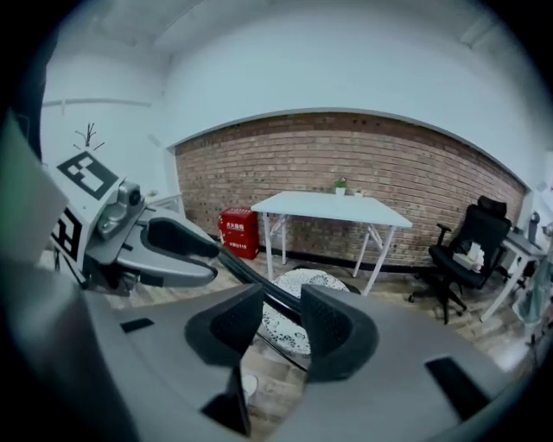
What's the depth to the wall at (x=346, y=156)? Reply in plain English.
=> Close to 939 mm.
Estimate how far from the lens point (x=178, y=277) is. Reply in plain English.
=> That's 94 mm.
I want to know how far point (x=397, y=254) is from the camera. Reply in plain English.
=> Approximately 1051 mm.
